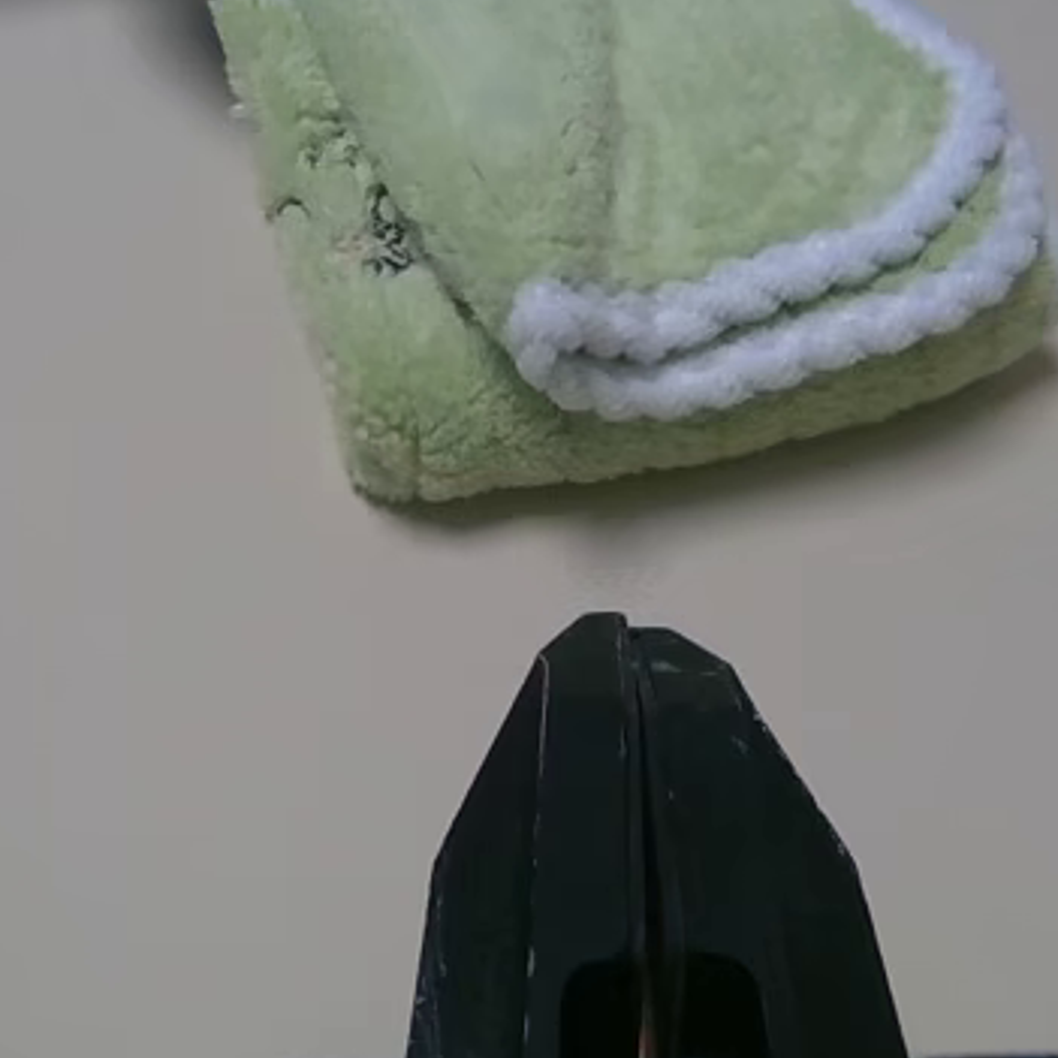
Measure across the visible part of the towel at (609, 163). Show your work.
Actual span ≈ 13.4 cm
Endpoints: (269, 222), (1003, 95)
Span in pixels = √((1003 - 269)² + (222 - 95)²) = 745 px
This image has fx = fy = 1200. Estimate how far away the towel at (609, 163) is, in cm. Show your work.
Depth = focal length · actual span / span in pixels = 1200 · 13.4 / 745 = 21.6 cm
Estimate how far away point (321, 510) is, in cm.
20.0
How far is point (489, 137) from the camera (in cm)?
20.1
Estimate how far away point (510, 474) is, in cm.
20.1
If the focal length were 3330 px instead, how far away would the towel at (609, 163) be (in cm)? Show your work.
Depth = focal length · actual span / span in pixels = 3330 · 13.4 / 745 = 59.9 cm
